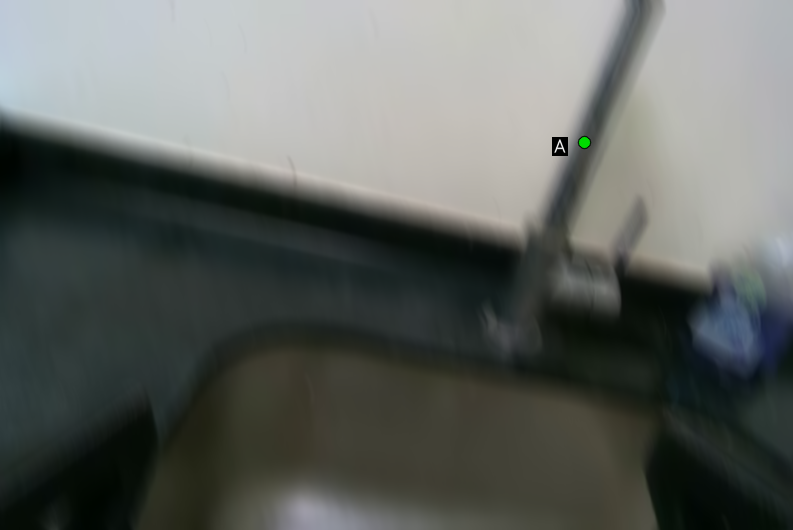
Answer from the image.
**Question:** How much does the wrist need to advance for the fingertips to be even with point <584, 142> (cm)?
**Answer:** roughly 30.5 cm

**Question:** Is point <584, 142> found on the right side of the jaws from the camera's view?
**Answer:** yep

